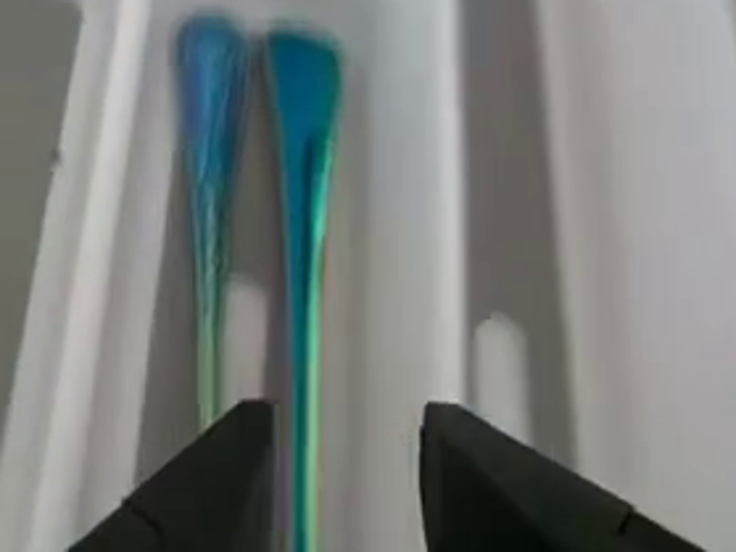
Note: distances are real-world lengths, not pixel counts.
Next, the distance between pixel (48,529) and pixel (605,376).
0.124 metres
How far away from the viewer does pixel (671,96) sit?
0.198 metres
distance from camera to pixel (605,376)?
0.196 metres
